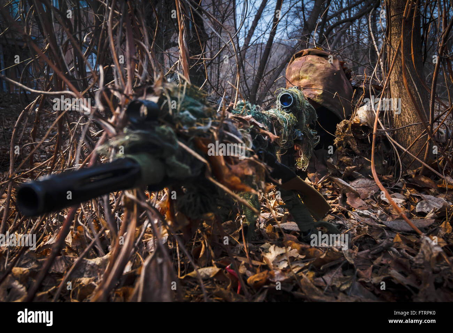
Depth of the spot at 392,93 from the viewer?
Roughly 114 cm
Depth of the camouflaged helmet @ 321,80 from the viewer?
Roughly 110 cm
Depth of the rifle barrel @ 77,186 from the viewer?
Roughly 38 cm
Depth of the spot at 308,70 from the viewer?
Roughly 113 cm
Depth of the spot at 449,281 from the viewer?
Roughly 54 cm
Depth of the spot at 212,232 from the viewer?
Roughly 61 cm
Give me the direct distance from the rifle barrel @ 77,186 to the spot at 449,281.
Roughly 55 cm
